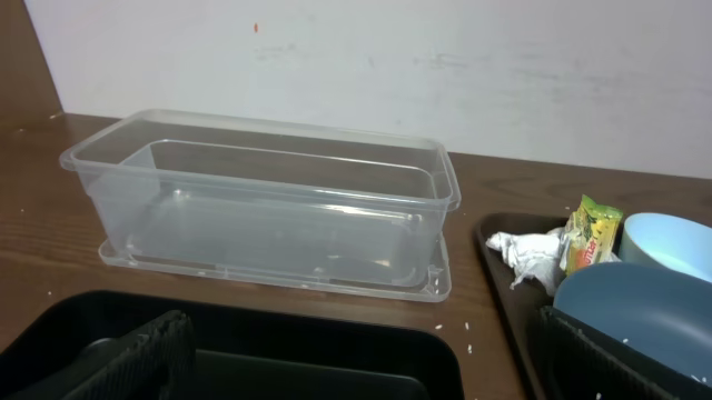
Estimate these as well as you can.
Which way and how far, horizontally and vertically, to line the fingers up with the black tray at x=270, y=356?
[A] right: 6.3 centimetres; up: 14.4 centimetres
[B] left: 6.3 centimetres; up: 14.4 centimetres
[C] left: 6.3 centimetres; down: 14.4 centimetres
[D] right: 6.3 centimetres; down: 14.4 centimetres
C
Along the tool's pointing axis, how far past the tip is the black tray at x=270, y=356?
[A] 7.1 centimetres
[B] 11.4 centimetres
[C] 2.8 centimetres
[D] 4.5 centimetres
B
